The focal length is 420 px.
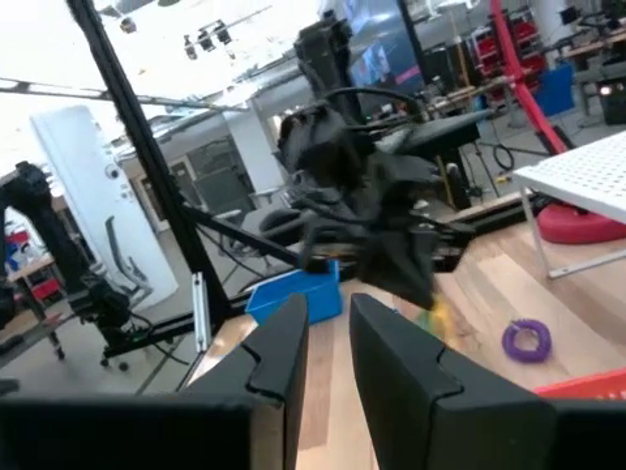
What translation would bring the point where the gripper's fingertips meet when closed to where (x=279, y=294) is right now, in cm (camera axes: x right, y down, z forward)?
(-6.3, 8.3, 62.3)

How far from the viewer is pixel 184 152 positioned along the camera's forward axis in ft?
14.909

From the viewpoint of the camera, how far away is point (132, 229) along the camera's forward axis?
368.1 cm

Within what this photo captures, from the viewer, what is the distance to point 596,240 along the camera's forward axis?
0.564 meters

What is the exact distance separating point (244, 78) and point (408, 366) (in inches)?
195.59

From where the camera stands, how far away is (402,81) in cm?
105.4

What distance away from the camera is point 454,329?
0.496m

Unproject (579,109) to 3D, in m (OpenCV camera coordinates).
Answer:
(3.111, -1.473, 5.126)

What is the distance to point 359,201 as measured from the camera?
42.2 cm

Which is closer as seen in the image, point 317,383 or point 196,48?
point 317,383

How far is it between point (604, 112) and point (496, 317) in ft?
16.846

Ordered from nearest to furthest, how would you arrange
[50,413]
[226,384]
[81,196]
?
1. [50,413]
2. [226,384]
3. [81,196]

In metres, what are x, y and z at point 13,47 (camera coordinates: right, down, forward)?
(-2.625, -1.643, 3.560)

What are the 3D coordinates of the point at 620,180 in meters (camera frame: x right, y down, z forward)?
(0.248, -0.044, 0.356)

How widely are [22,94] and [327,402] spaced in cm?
468.9

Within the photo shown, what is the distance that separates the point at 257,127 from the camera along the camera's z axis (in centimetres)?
475.4

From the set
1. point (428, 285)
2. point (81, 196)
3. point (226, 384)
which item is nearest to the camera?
point (226, 384)

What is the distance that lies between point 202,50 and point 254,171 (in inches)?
54.89

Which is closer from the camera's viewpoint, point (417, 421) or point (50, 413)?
point (50, 413)

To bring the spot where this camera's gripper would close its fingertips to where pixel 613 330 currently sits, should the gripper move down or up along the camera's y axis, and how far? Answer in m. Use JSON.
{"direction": "down", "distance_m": 0.068}

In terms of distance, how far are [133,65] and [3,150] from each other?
153.3 centimetres

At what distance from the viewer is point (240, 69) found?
4619 millimetres

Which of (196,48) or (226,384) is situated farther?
(196,48)

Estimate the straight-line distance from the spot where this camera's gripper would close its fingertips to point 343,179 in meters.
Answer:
0.340

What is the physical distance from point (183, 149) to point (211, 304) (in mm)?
4058

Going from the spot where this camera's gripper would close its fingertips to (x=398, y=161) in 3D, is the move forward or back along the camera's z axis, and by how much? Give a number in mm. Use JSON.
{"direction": "forward", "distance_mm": 307}

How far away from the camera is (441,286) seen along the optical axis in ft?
2.010
